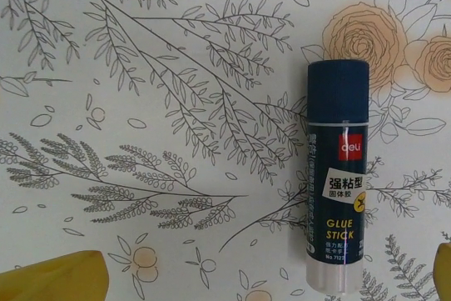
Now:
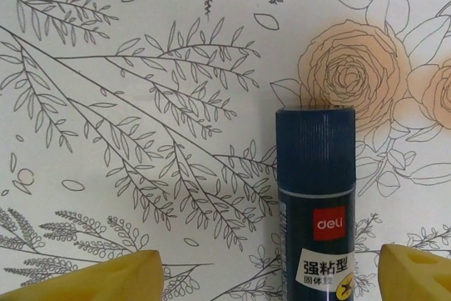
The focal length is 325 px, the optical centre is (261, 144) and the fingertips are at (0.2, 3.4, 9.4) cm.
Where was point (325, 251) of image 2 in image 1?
[347, 169]
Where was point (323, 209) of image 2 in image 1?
[346, 135]
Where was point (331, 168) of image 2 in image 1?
[352, 102]
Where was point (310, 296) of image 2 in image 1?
[334, 207]
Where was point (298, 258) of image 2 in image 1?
[325, 177]
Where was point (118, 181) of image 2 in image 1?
[175, 121]
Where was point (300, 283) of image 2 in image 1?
[326, 197]
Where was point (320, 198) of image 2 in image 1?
[344, 126]
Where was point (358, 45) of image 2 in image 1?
[368, 22]
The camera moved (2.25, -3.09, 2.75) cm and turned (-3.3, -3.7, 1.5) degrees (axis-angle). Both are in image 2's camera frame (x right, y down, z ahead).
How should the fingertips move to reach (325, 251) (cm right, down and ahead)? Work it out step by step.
Same point in image 1: (347, 169)
Lens distortion: small
With the camera's turn undone = (347, 169) rotated by (3.3, 3.7, -1.5) degrees = (370, 148)
Shift in y = 148 - 251 = -103 px
Pixels from centre = 148 - 144 = 4 px
Depth = (focal length · move down - pixels from centre · move ahead) / shift = (325 · (-3.09) - 4 · 2.75) / (-103) = (-1004.25 - 11) / (-103) = -1015.25 / (-103) = 9.9 cm
Right of the camera = (x - centre x) · depth / focal length = (325 - 261) · 9.9 / 325 = 1.9 cm
Down from the camera = (y - centre y) · depth / focal length = (251 - 144) · 9.9 / 325 = 3.3 cm
From the fingertips = (right, down, depth) - fingertips = (1.9, 3.3, 9.9) - (0.2, 3.4, 9.4) = (1.7, -0.1, 0.5) cm
If I closed now, would that point be between the fingertips? yes
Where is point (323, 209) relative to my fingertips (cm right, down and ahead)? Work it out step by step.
Same point in image 1: (346, 135)
Lens distortion: small
With the camera's turn undone = (346, 135) rotated by (3.3, 3.7, -1.5) degrees = (369, 113)
Shift in y = 113 - 209 = -96 px
Pixels from centre = 113 - 144 = -31 px
Depth = (focal length · move down - pixels from centre · move ahead) / shift = (325 · (-3.09) - (-31) · 2.75) / (-96) = (-1004.25 - (-85.25)) / (-96) = -919 / (-96) = 9.6 cm
Right of the camera = (x - centre x) · depth / focal length = (323 - 261) · 9.6 / 325 = 1.8 cm
Down from the camera = (y - centre y) · depth / focal length = (209 - 144) · 9.6 / 325 = 1.9 cm
From the fingertips = (right, down, depth) - fingertips = (1.8, 1.9, 9.6) - (0.2, 3.4, 9.4) = (1.6, -1.5, 0.2) cm
If I closed now, would that point be between the fingertips? maybe
